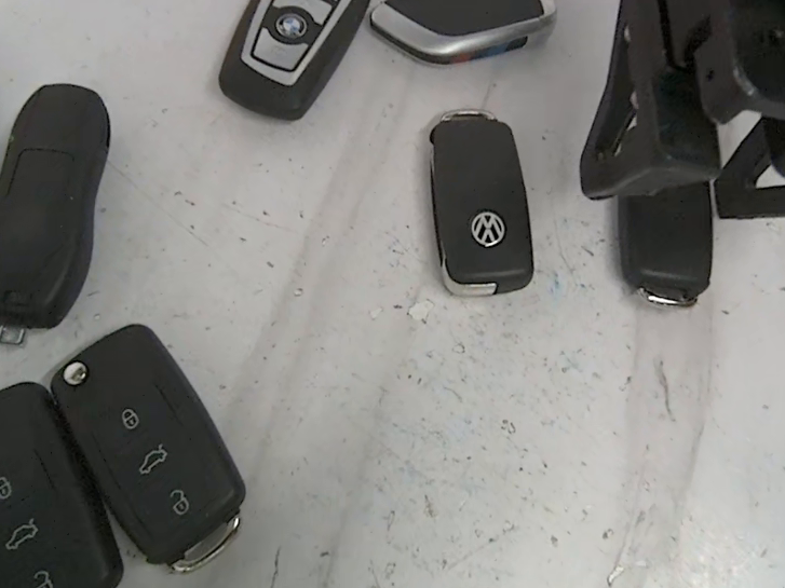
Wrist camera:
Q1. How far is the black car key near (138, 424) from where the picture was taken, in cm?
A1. Looking through the camera, the black car key near (138, 424) is about 20.9 centimetres away.

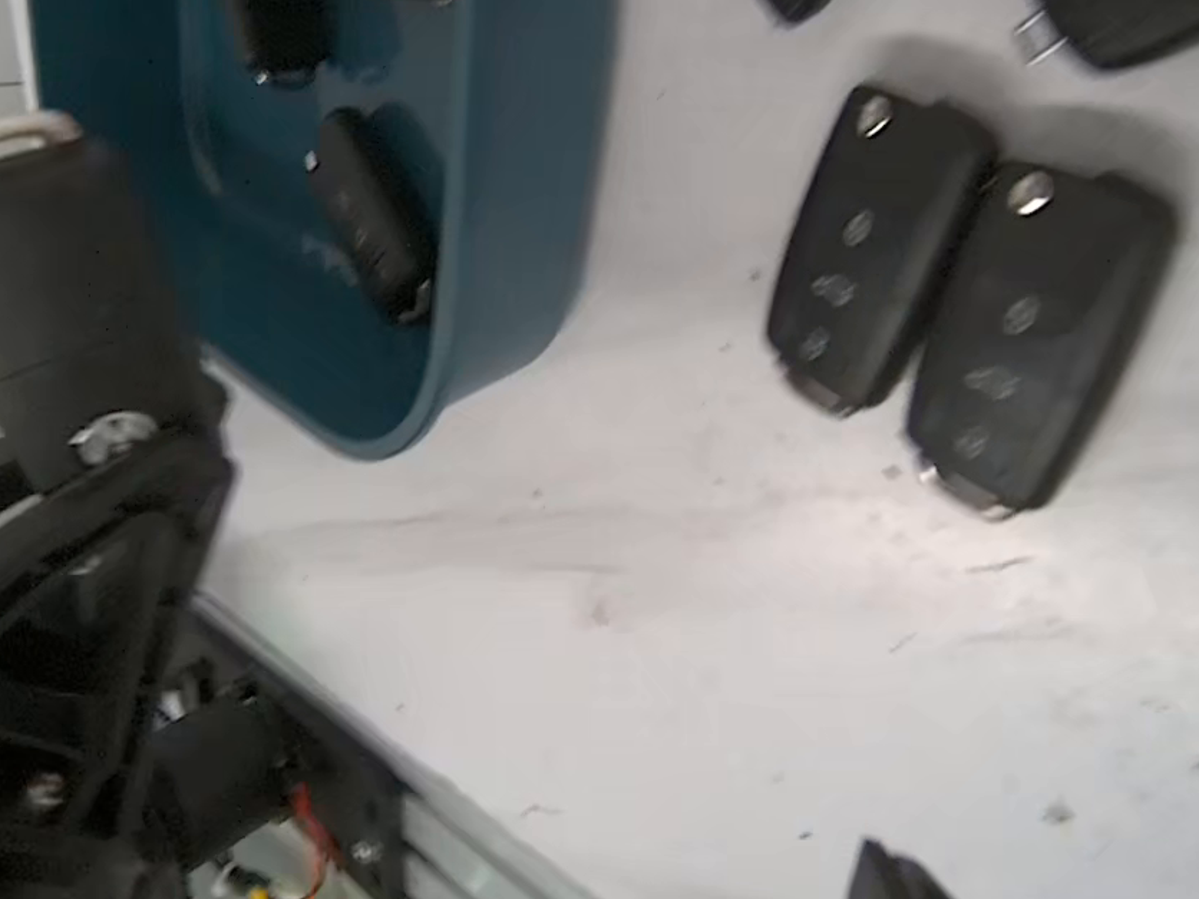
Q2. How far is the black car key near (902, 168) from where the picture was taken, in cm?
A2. Looking through the camera, the black car key near (902, 168) is about 19.5 centimetres away.

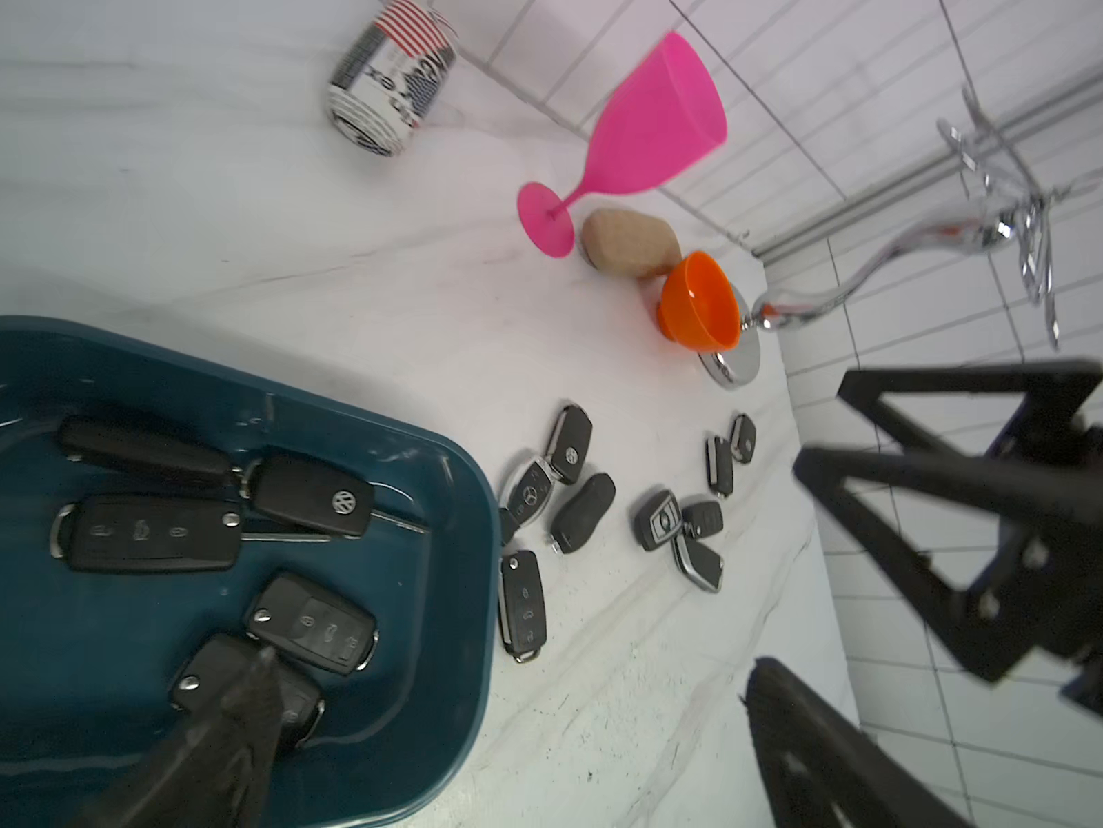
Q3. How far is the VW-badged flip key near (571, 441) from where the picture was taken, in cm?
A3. Looking through the camera, the VW-badged flip key near (571, 441) is about 40.0 centimetres away.

